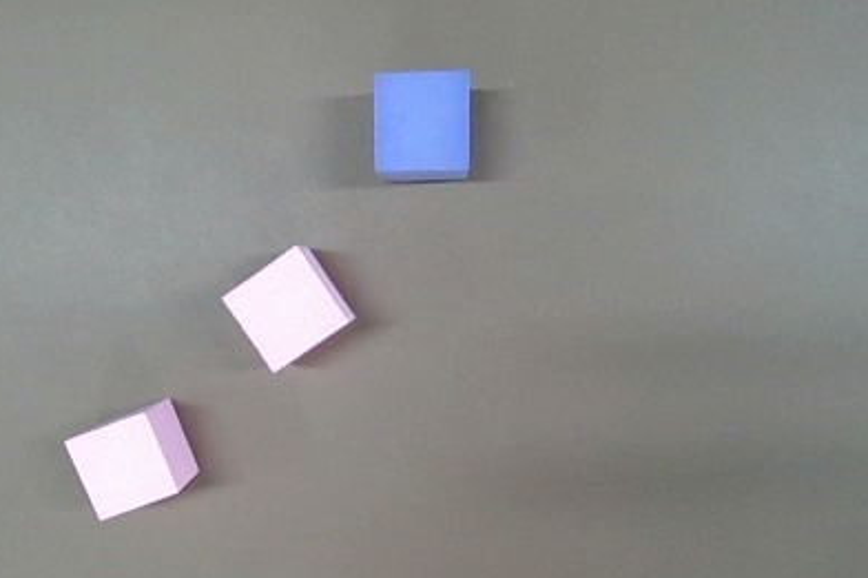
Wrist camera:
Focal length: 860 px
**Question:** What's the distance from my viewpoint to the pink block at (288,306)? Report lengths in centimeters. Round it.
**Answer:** Roughly 56 cm.

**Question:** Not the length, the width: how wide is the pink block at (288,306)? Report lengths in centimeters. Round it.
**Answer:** Just about 6 cm.

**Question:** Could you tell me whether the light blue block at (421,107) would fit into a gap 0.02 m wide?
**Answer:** No

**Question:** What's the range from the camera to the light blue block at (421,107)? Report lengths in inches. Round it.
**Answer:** I'd say 21 in.

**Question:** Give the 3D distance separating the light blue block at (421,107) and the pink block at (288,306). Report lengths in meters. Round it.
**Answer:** Best guess: 0.15 m.

